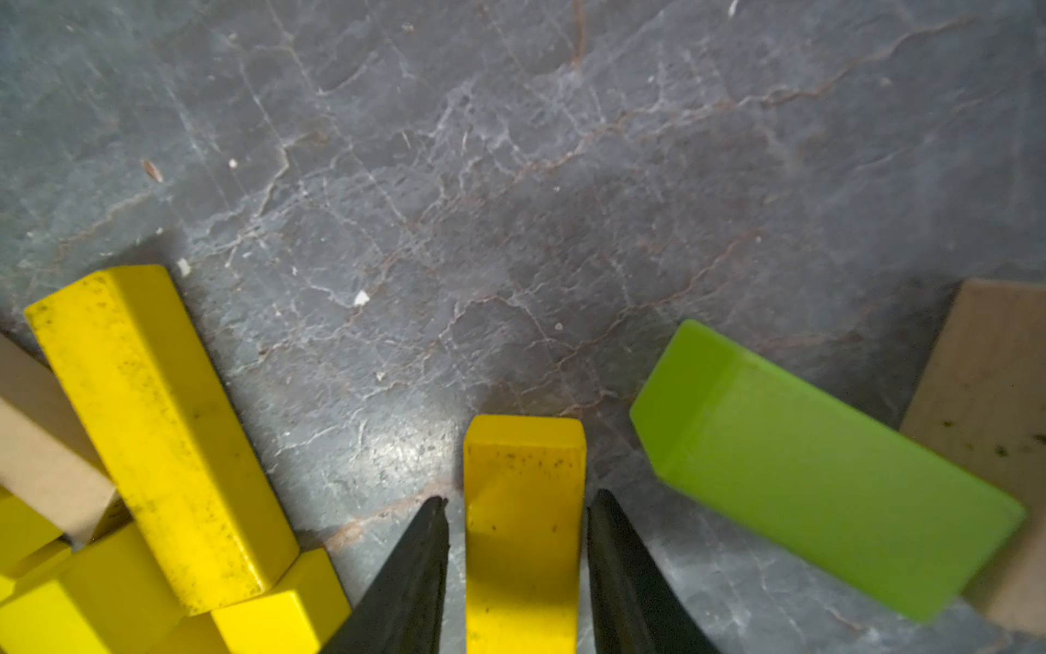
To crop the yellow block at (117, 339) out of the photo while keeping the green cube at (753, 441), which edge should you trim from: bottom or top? Top.
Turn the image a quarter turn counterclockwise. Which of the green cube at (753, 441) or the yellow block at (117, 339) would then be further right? The green cube.
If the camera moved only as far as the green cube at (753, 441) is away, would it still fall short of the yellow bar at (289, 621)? Yes.
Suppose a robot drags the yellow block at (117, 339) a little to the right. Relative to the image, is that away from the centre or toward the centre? Toward the centre.
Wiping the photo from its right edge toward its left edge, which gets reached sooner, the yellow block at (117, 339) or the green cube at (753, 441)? The green cube.
